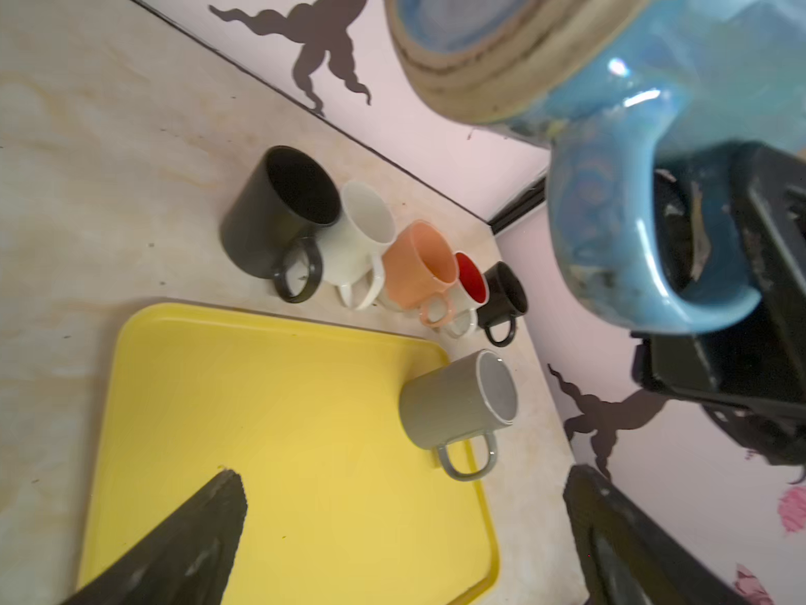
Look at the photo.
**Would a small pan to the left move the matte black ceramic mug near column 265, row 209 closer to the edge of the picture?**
no

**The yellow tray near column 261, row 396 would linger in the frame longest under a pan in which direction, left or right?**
left

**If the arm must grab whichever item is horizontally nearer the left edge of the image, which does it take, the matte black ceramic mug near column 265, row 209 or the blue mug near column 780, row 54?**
the matte black ceramic mug

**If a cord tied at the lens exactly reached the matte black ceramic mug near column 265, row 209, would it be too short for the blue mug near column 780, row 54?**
no

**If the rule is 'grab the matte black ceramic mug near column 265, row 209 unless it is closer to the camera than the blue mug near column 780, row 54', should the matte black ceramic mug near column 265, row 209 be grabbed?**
yes

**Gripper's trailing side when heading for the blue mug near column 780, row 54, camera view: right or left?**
left

